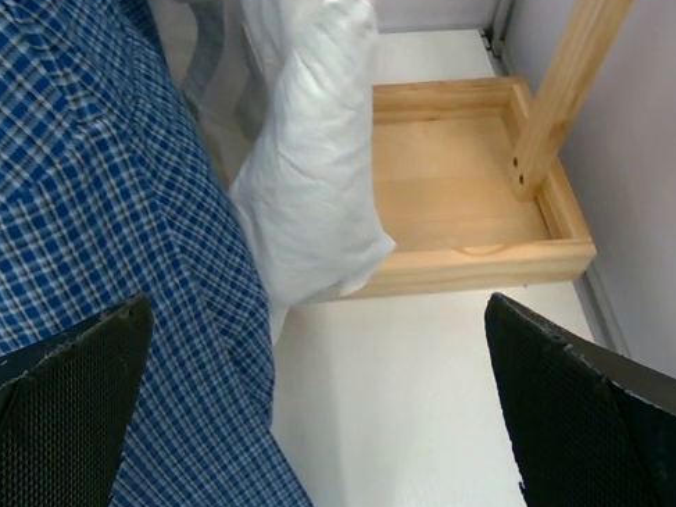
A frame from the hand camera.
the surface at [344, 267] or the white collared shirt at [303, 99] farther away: The surface at [344, 267].
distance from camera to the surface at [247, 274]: 27.3 cm.
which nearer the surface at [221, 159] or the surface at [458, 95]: The surface at [221, 159].
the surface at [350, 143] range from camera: 21.8 cm.
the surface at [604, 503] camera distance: 8.8 cm.
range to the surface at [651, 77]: 45.5 cm.
